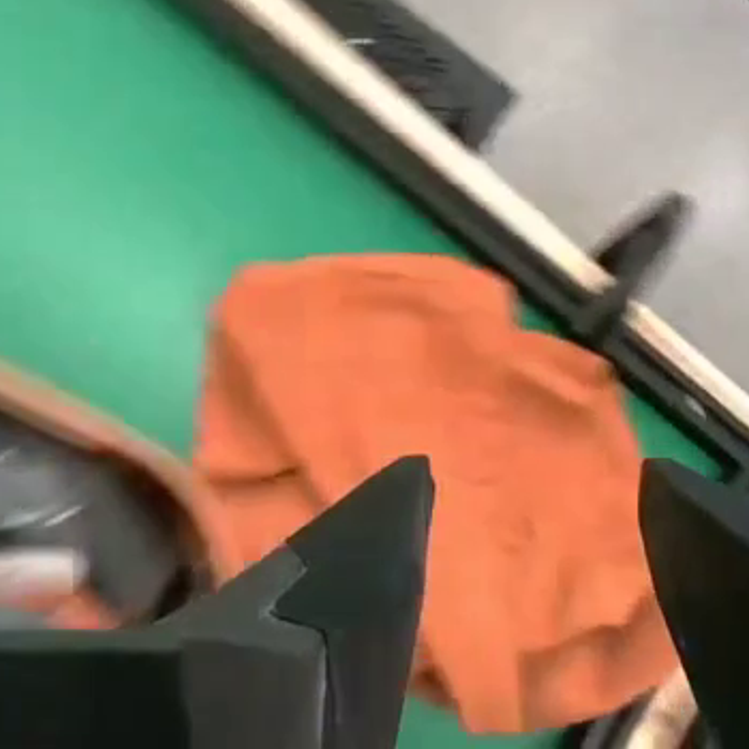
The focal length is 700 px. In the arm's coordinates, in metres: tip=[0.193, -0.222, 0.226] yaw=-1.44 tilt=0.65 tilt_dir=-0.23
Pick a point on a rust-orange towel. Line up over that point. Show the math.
Rust-orange towel: at (488, 493)
Where the gripper would land: (364, 525)
Gap right in the image ≈ 0.056 m
Gap up in the image ≈ 0.016 m
Image right, in the arm's axes = (cos(yaw), sin(yaw)) = (cos(-1.44), sin(-1.44)) = (0.130, -0.991)
Image up, in the arm's axes = (-sin(yaw), cos(yaw)) = (0.991, 0.130)
Move = gap right * image right + gap up * image up = 0.056 * (0.130, -0.991) + 0.016 * (0.991, 0.130) = (0.023, -0.053) m
Target = tip + move = (0.193, -0.222) + (0.023, -0.053) = (0.216, -0.275) m
Length of the move = sqrt(0.023^2 + (-0.053)^2) = 0.058 m
Lined up already (within 0.02 m)? 0.058 >= 0.02, so no
